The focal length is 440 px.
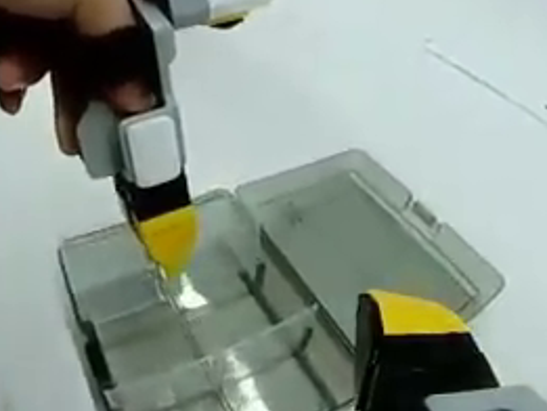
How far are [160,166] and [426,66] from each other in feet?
1.472

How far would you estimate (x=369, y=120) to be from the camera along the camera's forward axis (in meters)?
0.435

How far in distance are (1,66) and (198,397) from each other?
203 mm

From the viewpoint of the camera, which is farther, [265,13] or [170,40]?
[265,13]

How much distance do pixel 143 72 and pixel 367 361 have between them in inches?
5.15

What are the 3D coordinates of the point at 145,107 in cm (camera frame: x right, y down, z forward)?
(-5.0, -3.8, 16.6)

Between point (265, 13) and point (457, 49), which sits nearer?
point (457, 49)

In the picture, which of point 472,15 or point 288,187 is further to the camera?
point 472,15

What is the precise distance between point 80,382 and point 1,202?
7.32 inches

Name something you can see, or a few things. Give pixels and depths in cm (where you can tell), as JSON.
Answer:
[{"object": "box", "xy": [252, 334]}, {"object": "open lid", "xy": [367, 240], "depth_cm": 30.6}]

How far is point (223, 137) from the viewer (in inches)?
16.03

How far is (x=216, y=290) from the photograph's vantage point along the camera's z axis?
11.46 inches

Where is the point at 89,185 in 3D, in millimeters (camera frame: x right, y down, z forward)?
(-154, -14, 351)

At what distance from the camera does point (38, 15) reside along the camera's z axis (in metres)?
0.139

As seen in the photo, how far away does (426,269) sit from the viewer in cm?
29.2

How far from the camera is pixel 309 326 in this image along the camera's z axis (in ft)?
0.789

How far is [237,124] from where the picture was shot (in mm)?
423

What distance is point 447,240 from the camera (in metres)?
0.295
